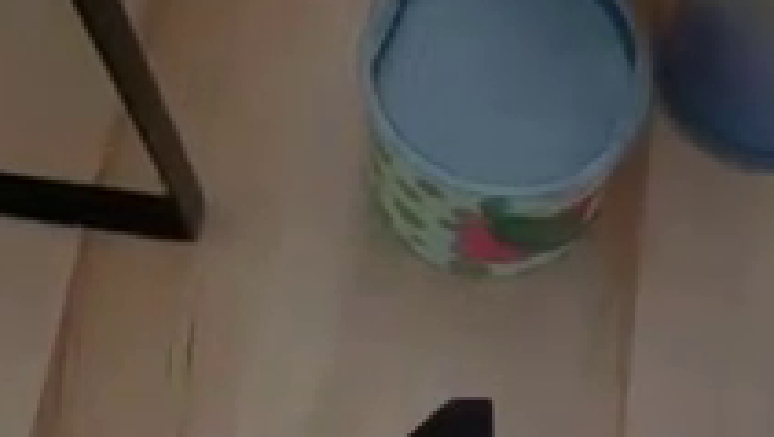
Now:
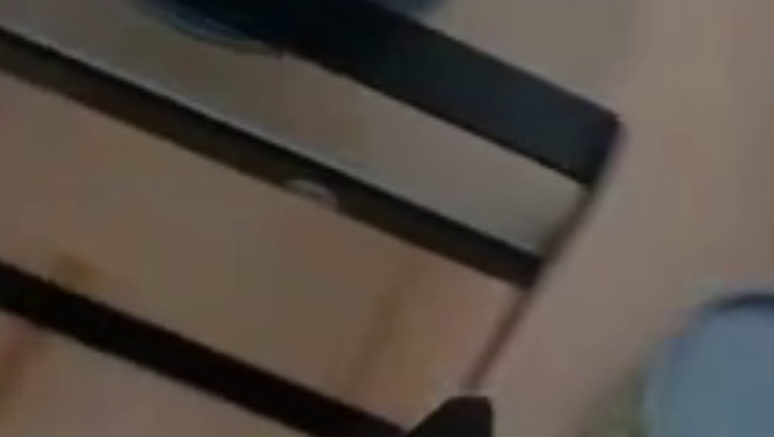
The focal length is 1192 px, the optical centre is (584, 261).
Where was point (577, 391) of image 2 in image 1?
[350, 123]
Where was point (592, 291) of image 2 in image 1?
[347, 22]
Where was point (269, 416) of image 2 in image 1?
[27, 218]
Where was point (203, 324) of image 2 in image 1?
out of view
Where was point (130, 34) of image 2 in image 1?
out of view
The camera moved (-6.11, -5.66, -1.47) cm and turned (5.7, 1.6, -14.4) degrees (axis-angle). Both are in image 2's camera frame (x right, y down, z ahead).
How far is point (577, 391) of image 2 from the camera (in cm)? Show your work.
In image 1: (350, 123)
Lens distortion: small
Corrected for the turn = (350, 123) rotated by (-5.7, -1.6, 14.4) degrees = (345, 183)
Disparity in x = 345 − 577 = -232 px
Pixels from centre = 345 − 584 = -239 px
Depth = (focal length × move right − pixels from centre × move ahead) ÷ disparity = (1192 × (-6.11) − (-239) × (-1.47)) ÷ (-232) = (-7283.12 − 351.33) ÷ (-232) = -7634.45 ÷ (-232) = 32.9 cm
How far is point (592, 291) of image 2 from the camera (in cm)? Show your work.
In image 1: (347, 22)
Lens distortion: small
Corrected for the turn = (347, 22) rotated by (-5.7, -1.6, 14.4) degrees = (368, 87)
Disparity in x = 368 − 592 = -224 px
Pixels from centre = 368 − 584 = -216 px
Depth = (focal length × move right − pixels from centre × move ahead) ÷ disparity = (1192 × (-6.11) − (-216) × (-1.47)) ÷ (-224) = (-7283.12 − 317.52) ÷ (-224) = -7600.64 ÷ (-224) = 33.9 cm
